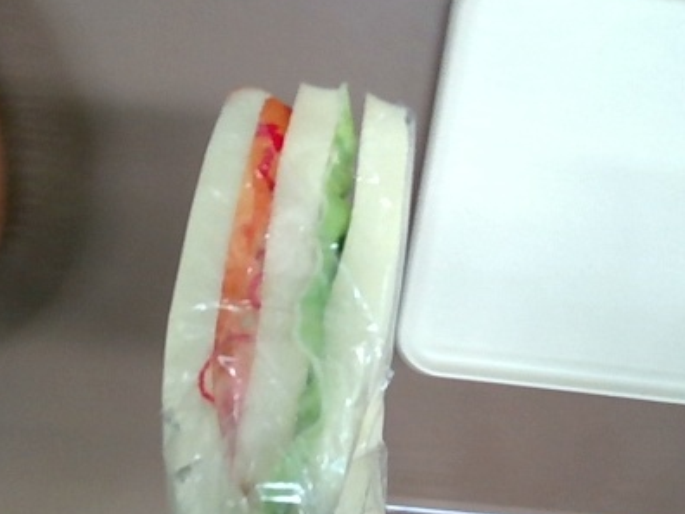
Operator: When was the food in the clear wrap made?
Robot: Can't tell from the photo.
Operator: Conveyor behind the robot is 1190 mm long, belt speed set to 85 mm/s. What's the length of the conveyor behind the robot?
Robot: The conveyor is 1190 mm long.
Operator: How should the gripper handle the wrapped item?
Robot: Gently, it's soft and squashes easily.
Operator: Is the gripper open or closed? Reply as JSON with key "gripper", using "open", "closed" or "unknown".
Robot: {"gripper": "unknown"}
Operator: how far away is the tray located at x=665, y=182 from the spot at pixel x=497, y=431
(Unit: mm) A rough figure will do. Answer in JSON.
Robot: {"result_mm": 208}
